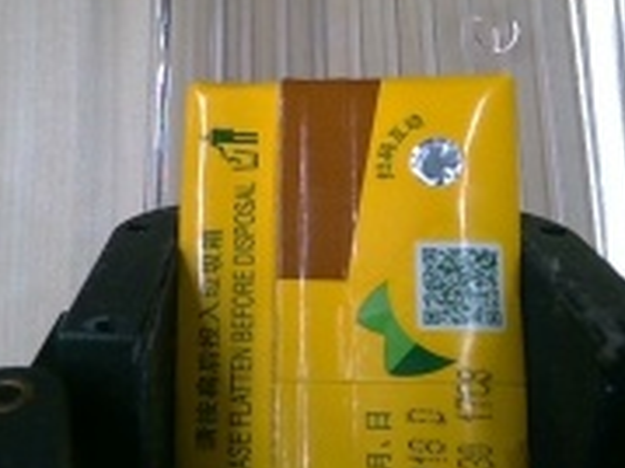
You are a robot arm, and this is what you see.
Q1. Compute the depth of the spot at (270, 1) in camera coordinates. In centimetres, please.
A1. It's about 21.7 cm away.

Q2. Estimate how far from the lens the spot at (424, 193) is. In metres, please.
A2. The depth is 0.081 m.

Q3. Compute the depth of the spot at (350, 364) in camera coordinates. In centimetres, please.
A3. It's 7.9 cm away.

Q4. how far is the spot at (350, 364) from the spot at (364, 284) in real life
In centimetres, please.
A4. I'd say 0.8 cm.

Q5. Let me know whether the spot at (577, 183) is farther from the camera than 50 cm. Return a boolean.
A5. false

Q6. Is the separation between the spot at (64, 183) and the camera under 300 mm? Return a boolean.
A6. true

